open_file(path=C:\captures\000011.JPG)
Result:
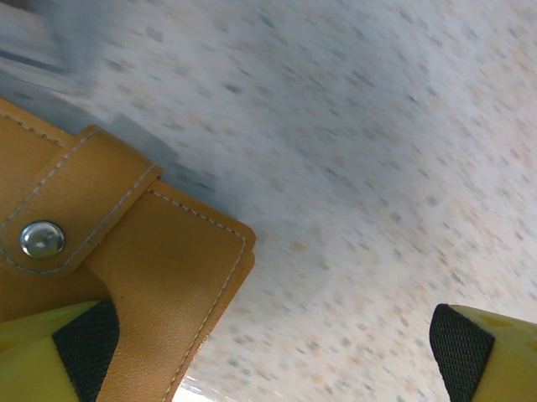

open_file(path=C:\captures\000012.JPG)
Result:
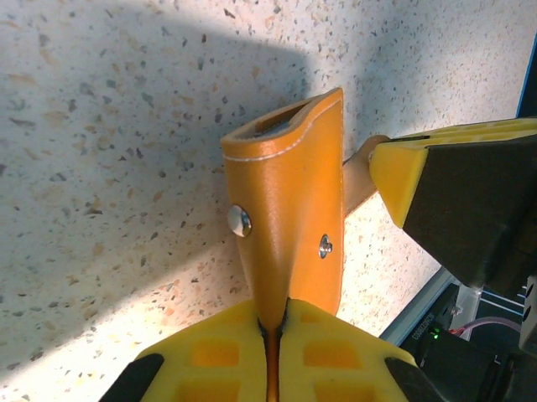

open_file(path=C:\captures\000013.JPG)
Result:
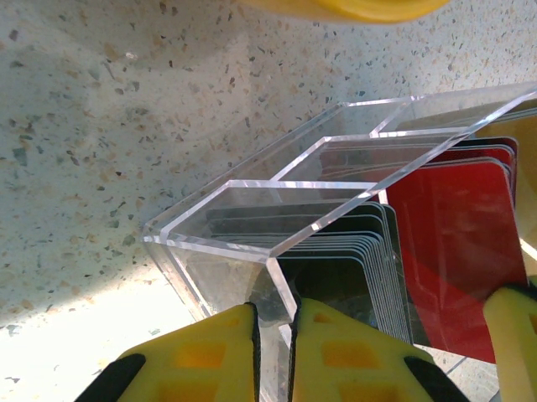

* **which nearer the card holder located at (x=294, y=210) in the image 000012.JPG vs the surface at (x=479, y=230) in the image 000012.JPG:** card holder located at (x=294, y=210) in the image 000012.JPG
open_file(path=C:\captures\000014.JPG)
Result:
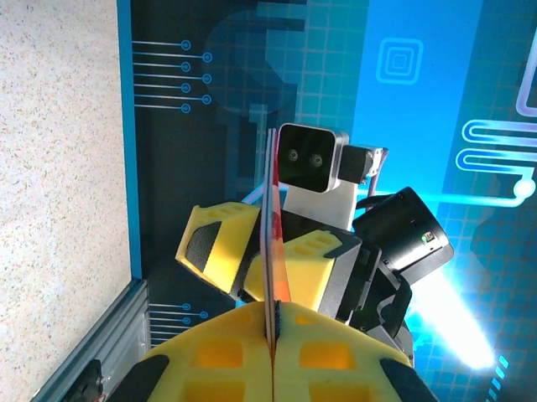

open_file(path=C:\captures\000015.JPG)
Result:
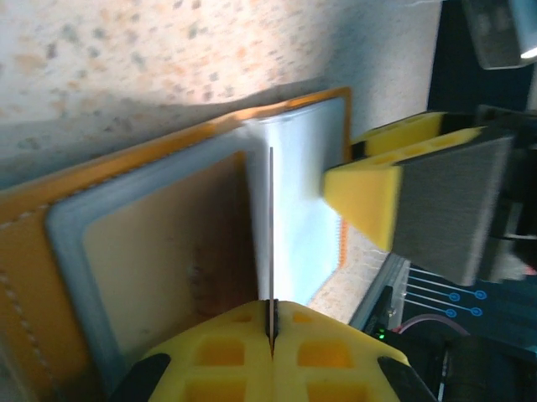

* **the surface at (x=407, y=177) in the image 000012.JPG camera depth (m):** 0.13
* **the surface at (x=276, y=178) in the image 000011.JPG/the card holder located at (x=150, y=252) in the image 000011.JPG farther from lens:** surface at (x=276, y=178) in the image 000011.JPG
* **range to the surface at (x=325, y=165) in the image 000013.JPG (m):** 0.10
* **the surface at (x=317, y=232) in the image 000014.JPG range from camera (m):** 0.19
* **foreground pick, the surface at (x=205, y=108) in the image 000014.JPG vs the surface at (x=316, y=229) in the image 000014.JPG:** surface at (x=316, y=229) in the image 000014.JPG
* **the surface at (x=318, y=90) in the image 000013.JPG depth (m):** 0.13
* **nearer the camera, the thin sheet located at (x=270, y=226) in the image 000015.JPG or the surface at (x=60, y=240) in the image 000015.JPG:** surface at (x=60, y=240) in the image 000015.JPG
